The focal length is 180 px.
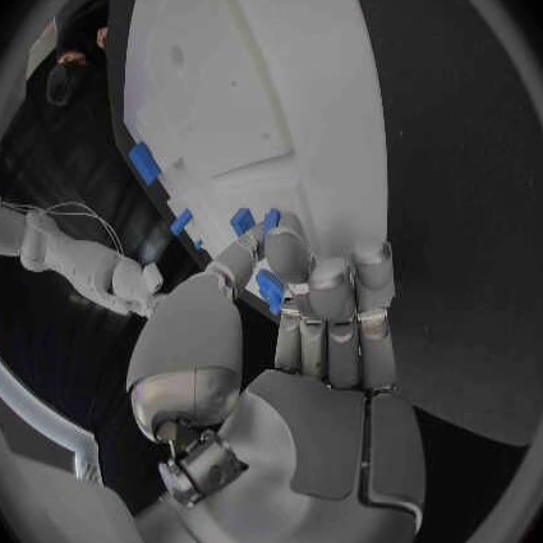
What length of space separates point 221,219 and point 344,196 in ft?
0.526

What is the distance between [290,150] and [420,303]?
131 millimetres

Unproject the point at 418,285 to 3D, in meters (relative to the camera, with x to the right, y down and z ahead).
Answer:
(0.105, 0.008, 0.097)

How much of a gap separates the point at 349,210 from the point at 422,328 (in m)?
0.113

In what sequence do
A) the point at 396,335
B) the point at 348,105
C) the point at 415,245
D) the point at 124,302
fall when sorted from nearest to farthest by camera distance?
the point at 348,105, the point at 415,245, the point at 396,335, the point at 124,302

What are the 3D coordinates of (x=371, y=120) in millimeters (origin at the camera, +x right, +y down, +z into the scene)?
(46, -56, 61)

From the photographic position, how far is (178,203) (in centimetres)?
27.2

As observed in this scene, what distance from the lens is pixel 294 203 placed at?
0.115m

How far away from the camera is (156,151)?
20.9cm

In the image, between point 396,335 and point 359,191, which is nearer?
point 359,191

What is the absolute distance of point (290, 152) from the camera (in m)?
0.099

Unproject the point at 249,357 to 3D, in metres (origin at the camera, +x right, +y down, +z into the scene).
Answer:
(-0.091, 0.285, 0.688)

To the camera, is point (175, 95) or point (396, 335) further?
point (396, 335)

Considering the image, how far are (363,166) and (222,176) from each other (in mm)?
129

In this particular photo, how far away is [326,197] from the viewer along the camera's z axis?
105 millimetres

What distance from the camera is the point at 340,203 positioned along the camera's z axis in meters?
0.102

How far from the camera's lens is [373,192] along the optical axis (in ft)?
0.271

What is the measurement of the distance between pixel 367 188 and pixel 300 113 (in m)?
0.049

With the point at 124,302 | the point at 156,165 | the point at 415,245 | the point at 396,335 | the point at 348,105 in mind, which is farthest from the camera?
the point at 124,302

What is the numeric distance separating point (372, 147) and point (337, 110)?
0.022m

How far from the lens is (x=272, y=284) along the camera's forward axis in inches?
8.88

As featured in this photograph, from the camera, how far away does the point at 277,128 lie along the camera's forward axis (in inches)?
3.29

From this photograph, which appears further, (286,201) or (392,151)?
(286,201)
